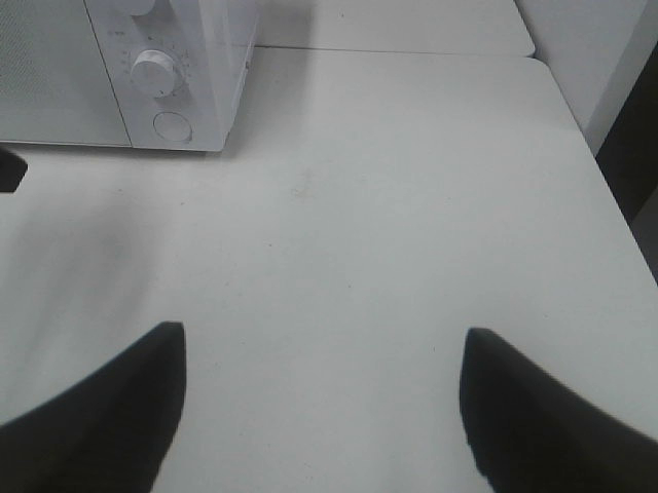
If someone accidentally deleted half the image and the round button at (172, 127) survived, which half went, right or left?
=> right
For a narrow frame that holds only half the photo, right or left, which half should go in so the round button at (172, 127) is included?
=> left
